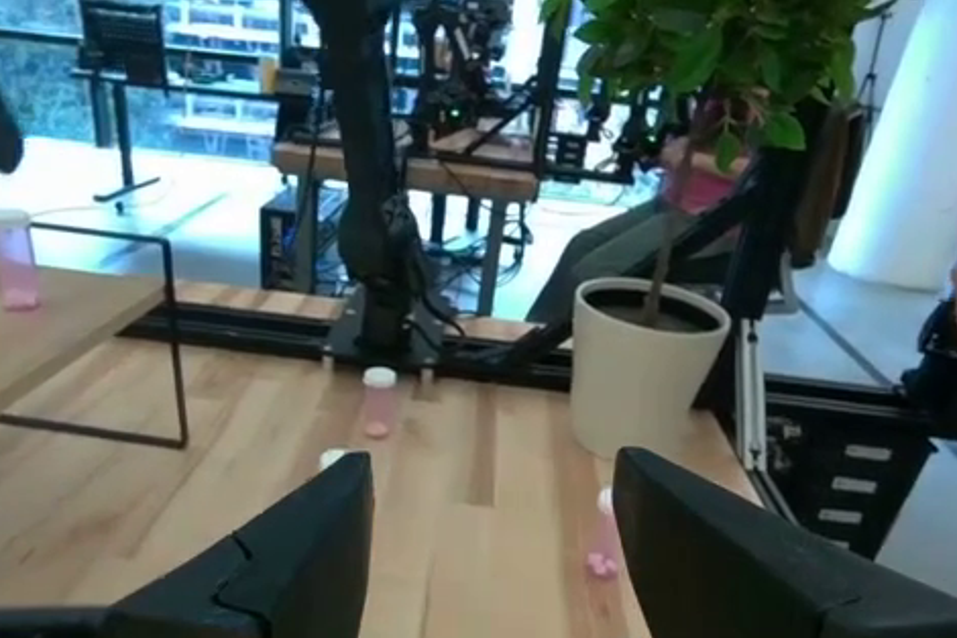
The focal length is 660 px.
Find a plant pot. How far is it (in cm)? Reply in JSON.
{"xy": [640, 365], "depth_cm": 55.0}
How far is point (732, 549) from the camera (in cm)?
7.1
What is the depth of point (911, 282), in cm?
378.9
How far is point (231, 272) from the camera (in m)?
3.10
